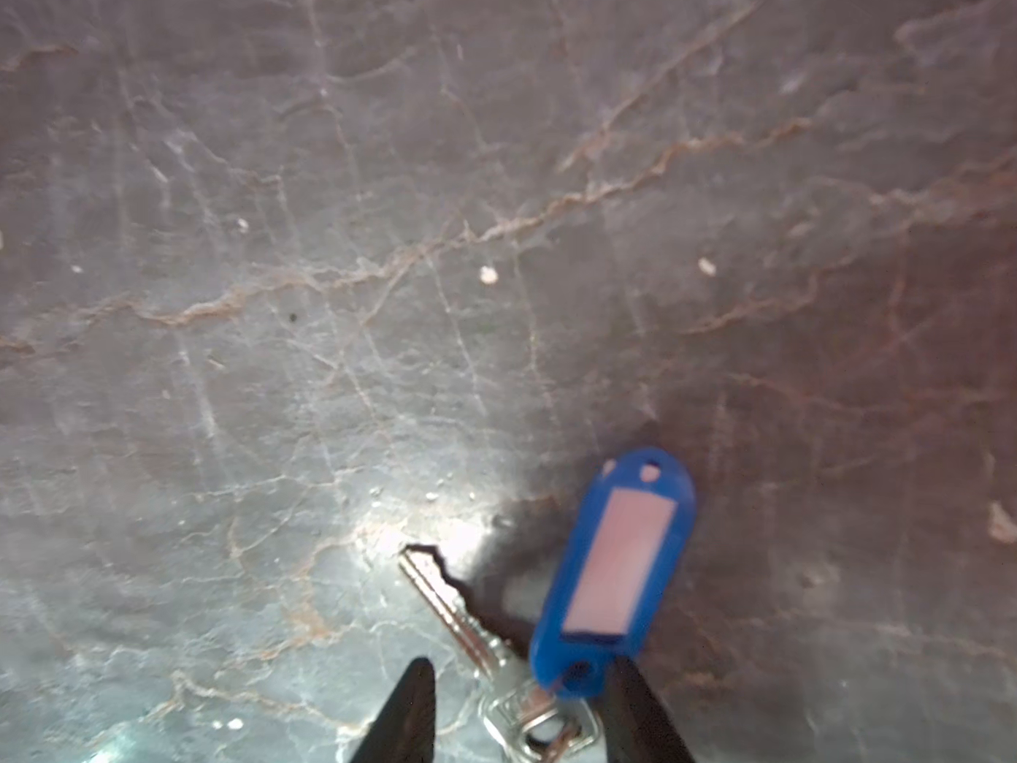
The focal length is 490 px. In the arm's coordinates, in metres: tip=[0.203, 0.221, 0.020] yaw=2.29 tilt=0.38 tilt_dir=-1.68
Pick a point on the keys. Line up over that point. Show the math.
Keys: pixel (619, 571)
Spot straight below the gripper: (523, 668)
Gap right in the image ~ 0.018 m
Gap up in the image ~ 0.022 m
Image right, in the arm's axes = (cos(yaw), sin(yaw)) = (cos(2.29), sin(2.29)) = (-0.659, 0.752)
Image up, in the arm's axes = (-sin(yaw), cos(yaw)) = (-0.752, -0.659)
Move = gap right * image right + gap up * image up = 0.018 * (-0.659, 0.752) + 0.022 * (-0.752, -0.659) = (-0.028, -0.001) m
New position = tip + move = (0.203, 0.221) + (-0.028, -0.001) = (0.175, 0.220) m
Distance to move = sqrt((-0.028)**2 + (-0.001)**2) = 0.028 m
Lined up before the move (within 0.02 m)? 0.028 >= 0.02, so no
